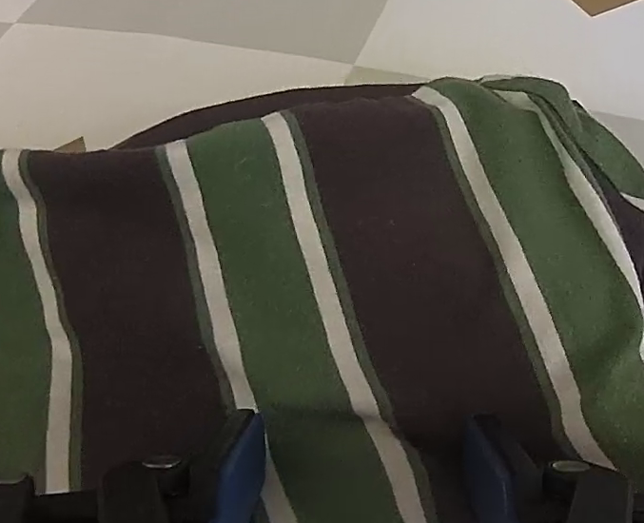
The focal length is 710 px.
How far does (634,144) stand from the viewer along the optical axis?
0.230 m

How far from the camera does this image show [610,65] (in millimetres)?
258

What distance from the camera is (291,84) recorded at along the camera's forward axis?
264mm

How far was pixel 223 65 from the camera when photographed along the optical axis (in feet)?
0.900

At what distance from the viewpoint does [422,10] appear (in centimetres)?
28.8

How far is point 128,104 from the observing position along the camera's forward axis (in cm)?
26.6

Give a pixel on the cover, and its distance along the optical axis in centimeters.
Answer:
[355, 8], 29.2 centimeters

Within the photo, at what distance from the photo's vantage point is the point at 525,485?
9.6 centimetres

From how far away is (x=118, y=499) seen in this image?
0.083 m
